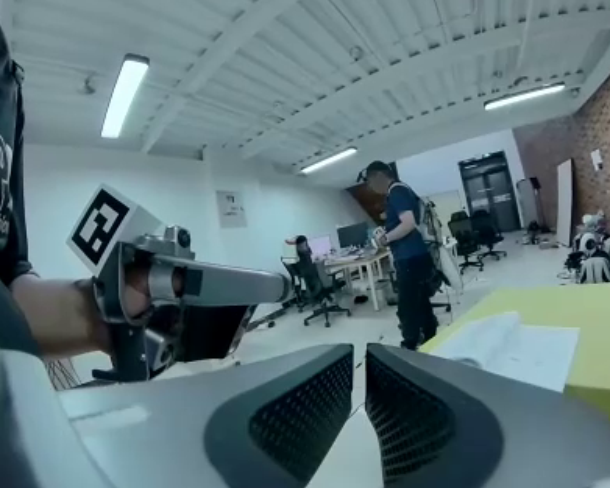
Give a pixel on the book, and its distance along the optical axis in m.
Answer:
(520, 345), 0.395 m

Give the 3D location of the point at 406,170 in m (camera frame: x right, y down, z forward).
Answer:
(2.453, -1.831, 5.284)

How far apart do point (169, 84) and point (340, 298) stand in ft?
12.734

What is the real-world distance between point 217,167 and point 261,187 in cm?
90.5

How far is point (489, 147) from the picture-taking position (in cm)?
427.2

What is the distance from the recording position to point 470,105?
285.3 cm

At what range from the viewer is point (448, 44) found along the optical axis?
5.563ft

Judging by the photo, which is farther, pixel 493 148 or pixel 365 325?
pixel 493 148

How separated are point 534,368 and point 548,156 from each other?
6693 mm

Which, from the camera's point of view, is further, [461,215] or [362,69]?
[461,215]

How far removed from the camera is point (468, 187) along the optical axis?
15.853 ft

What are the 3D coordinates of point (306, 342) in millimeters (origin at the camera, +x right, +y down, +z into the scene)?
(-11, 1172, 2756)

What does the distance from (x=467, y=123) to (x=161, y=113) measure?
4642 millimetres

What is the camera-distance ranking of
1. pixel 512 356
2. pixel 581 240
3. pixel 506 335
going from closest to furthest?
pixel 512 356, pixel 506 335, pixel 581 240

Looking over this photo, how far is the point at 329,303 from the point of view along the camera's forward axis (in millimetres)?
3770

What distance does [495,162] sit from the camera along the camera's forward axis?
4.289 metres

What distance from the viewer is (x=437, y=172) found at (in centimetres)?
491.6

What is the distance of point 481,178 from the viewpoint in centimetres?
457.2
